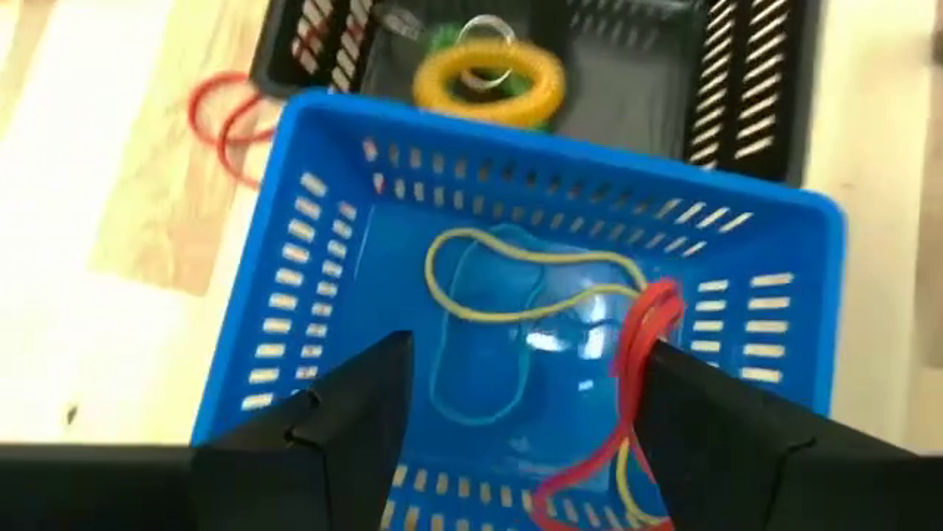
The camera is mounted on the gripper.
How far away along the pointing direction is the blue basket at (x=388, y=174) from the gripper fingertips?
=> 6.1 cm
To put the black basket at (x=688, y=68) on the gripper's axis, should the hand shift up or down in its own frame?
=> Up
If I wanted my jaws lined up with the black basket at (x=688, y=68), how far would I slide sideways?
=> Right: 7.6 cm
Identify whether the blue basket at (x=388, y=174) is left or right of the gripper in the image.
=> Left
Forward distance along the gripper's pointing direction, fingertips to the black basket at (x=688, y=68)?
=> 10.9 cm
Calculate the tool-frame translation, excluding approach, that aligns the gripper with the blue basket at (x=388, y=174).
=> Left: 3.8 cm, up: 2.9 cm
